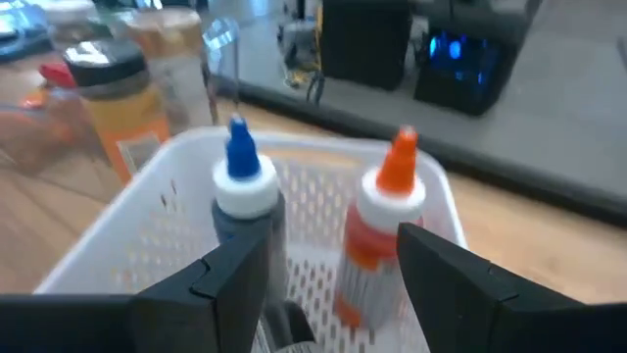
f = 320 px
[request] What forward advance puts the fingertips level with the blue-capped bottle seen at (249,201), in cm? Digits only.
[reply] 2.5
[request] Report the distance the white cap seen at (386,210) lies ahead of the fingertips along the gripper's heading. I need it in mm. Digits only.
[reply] 20
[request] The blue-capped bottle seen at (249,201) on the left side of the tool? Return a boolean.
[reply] true
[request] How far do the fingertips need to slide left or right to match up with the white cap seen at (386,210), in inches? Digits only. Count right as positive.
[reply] 0.8
